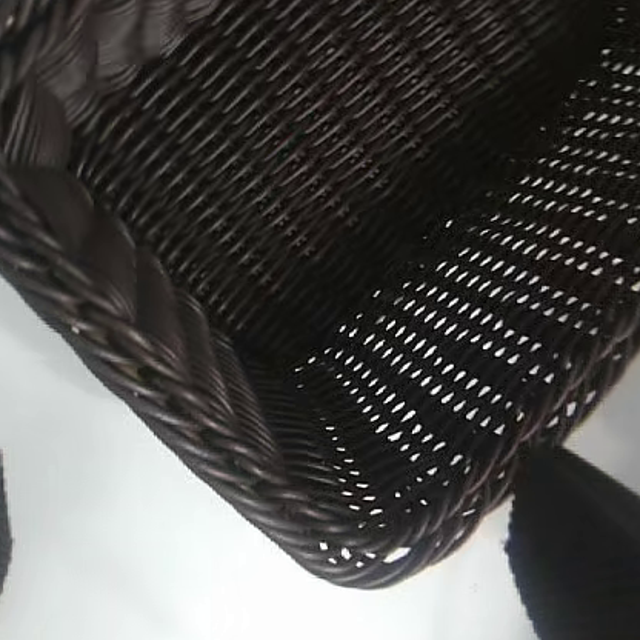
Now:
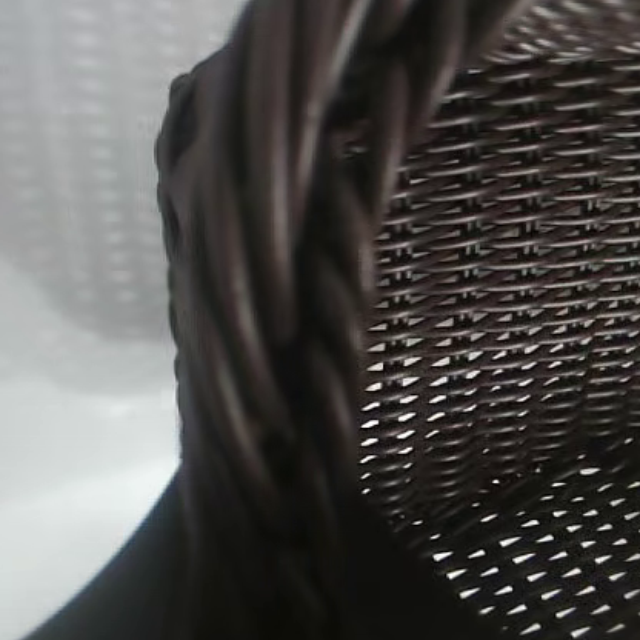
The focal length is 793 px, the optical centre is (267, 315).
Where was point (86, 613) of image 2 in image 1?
on the gripper
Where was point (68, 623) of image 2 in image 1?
on the gripper
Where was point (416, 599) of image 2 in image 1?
on the gripper
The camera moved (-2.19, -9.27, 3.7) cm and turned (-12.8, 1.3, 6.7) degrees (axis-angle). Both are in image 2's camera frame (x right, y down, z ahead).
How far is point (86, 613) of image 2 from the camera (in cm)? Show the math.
In image 1: it moves with the camera, so can't triangulate
Depth ≈ 7.4 cm
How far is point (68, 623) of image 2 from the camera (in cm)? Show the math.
In image 1: it moves with the camera, so can't triangulate
Depth ≈ 7.3 cm
